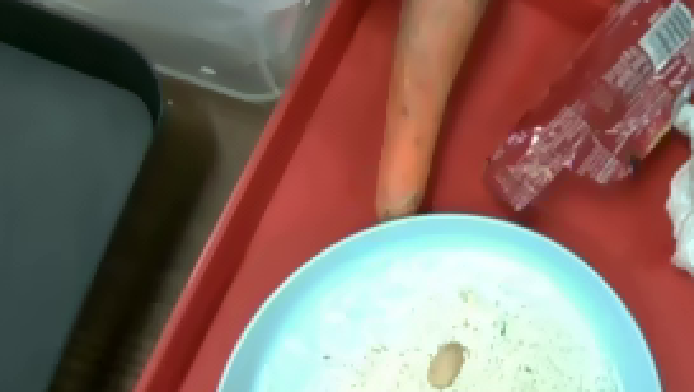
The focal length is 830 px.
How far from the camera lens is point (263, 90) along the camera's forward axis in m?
0.354

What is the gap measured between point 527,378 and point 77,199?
0.635ft

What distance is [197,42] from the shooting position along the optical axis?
0.320 metres

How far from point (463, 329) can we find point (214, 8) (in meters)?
0.160

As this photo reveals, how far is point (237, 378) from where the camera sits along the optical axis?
32.9 cm

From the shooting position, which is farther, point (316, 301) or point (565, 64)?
point (565, 64)

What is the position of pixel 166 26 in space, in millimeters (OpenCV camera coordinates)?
(-62, -60, 312)

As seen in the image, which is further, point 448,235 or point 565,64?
point 565,64

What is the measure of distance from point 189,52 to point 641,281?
0.214 metres

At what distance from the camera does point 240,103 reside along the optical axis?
36.0cm

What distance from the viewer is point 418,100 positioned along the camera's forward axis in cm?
33.8

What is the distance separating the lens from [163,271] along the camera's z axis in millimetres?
348

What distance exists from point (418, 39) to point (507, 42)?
54mm

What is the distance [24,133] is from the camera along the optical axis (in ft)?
1.145

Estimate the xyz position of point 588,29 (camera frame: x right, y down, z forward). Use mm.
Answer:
(111, -77, 368)

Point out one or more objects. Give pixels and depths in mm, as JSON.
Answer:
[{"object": "carrot", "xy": [428, 59], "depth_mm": 336}, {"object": "red wrapper", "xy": [606, 126], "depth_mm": 341}]

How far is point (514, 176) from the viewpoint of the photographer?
1.122ft
